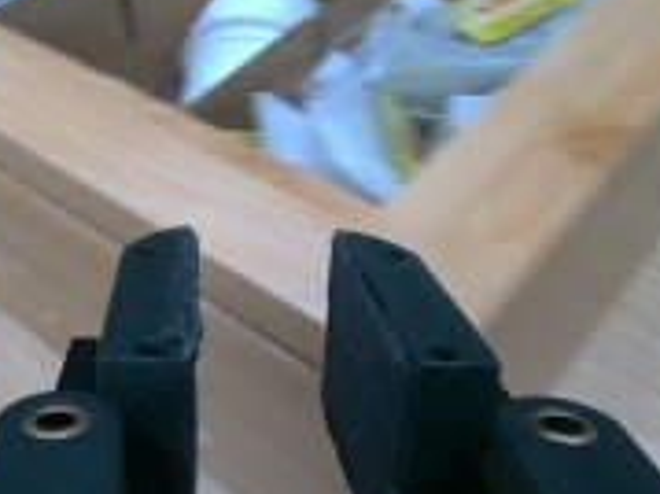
Comparing the surface at column 407, row 326 and the surface at column 278, row 57, the more distant object is the surface at column 278, row 57.
By my estimate, the surface at column 304, row 481 is 15.6 cm from the camera.
A straight line from the surface at column 455, row 230 to the surface at column 304, row 481 would be 6.5 cm long.
Comparing the surface at column 455, row 230 and the surface at column 116, row 470, the more distant object is the surface at column 455, row 230.
